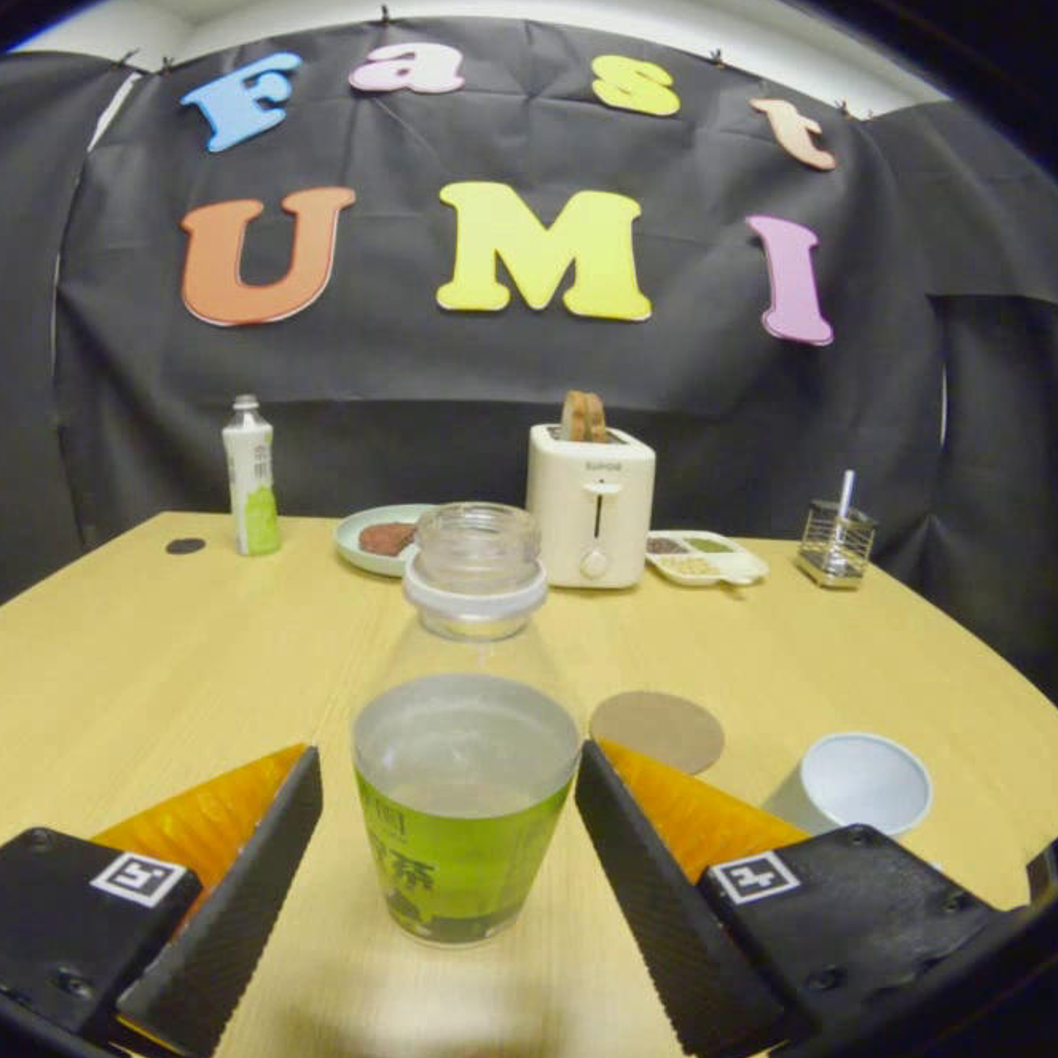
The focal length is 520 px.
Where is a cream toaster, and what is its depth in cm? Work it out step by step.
Pixel: (591, 502)
Edges: (526, 503), (649, 510)
Size in the image = √((649 − 526)² + (510 − 503)²) = 123 px
True size ≈ 12.3 cm
Depth = focal length × true size ÷ size in the image = 520 × 12.3 ÷ 123 = 52.0 cm
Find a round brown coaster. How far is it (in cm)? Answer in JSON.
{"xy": [657, 730], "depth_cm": 28.5}
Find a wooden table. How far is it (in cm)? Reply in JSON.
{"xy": [137, 685], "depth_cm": 30.6}
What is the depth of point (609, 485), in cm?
46.7
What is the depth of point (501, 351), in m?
0.724
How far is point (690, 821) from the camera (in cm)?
9.3
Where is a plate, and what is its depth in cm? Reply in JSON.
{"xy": [359, 556], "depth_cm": 54.6}
